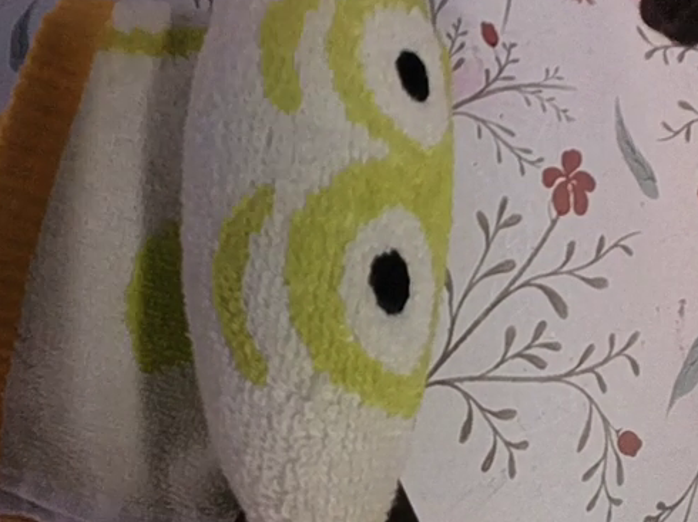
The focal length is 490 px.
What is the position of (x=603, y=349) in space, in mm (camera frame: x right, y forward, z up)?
(70, 121, -25)

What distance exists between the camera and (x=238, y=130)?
0.195 feet

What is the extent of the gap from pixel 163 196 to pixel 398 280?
0.148 ft

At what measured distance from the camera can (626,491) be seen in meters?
0.119

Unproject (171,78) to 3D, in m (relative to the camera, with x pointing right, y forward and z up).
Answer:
(-0.034, 0.085, 0.035)

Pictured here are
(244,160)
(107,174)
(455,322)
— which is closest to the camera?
(244,160)

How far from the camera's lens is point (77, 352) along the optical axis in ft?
0.251

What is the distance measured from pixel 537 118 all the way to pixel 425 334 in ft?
0.277

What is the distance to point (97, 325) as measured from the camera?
7.8 centimetres

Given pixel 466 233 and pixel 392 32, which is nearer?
pixel 392 32

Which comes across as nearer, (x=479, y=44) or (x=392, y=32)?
(x=392, y=32)

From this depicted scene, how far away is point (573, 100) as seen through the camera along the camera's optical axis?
0.127 metres

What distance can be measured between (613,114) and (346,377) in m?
0.121

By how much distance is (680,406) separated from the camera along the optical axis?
124 millimetres

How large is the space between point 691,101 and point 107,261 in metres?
0.180

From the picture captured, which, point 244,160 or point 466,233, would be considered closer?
point 244,160

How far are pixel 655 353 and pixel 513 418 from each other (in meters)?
0.051

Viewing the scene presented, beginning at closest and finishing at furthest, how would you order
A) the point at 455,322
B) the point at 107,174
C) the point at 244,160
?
the point at 244,160 → the point at 107,174 → the point at 455,322

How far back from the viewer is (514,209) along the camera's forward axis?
4.76 inches

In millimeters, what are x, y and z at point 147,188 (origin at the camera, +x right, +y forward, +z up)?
(-36, 82, 13)

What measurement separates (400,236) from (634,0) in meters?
0.146

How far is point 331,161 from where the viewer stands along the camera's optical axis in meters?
0.063

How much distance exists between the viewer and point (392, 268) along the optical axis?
2.58 inches
